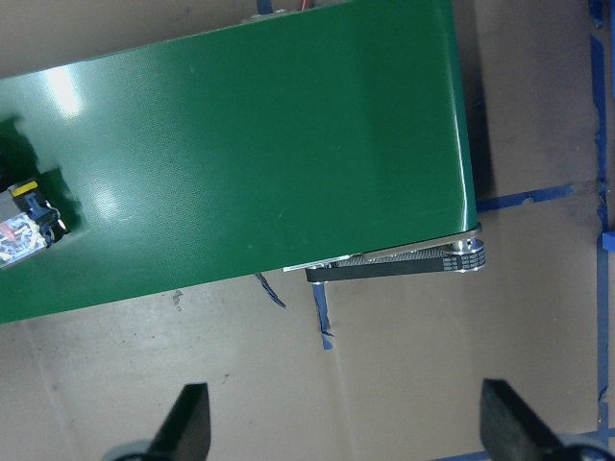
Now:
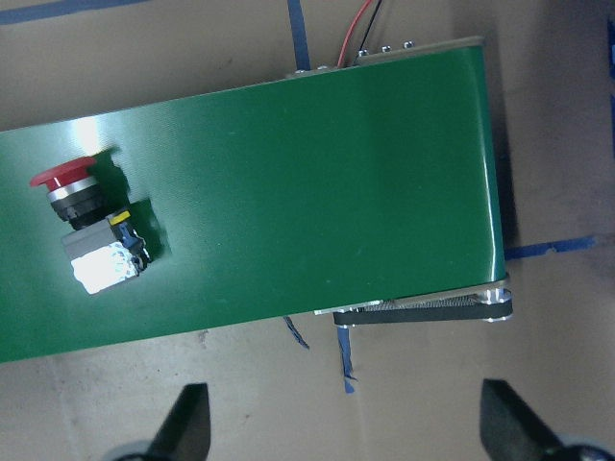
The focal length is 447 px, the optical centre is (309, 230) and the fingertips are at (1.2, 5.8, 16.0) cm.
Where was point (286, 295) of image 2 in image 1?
[253, 252]
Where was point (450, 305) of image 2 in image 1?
[422, 258]
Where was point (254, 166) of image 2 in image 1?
[215, 120]
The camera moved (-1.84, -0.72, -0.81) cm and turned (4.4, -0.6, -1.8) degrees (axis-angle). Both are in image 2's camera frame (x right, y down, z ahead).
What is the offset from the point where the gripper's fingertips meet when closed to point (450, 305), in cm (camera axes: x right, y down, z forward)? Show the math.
In image 1: (422, 258)
Lens distortion: small
Without the rotation = (422, 258) rotated by (-4.4, 0.6, 1.8) degrees = (426, 296)
Shift in x = 426 - 450 = -24 px
Pixels from centre = 426 - 309 = 117 px
Depth = (focal length * move right - pixels from centre * move ahead) / shift = (447 * (-1.84) - 117 * (-0.81)) / (-24) = (-822.48 - (-94.77)) / (-24) = -727.71 / (-24) = 30.3 cm
Right of the camera = (x - centre x) * depth / focal length = (450 - 309) * 30.3 / 447 = 9.6 cm
Down from the camera = (y - centre y) * depth / focal length = (305 - 230) * 30.3 / 447 = 5.1 cm
From the fingertips = (right, down, depth) - fingertips = (9.6, 5.1, 30.3) - (1.2, 5.8, 16.0) = (8.4, -0.7, 14.3) cm
Would closing now pinch that exact spot? no
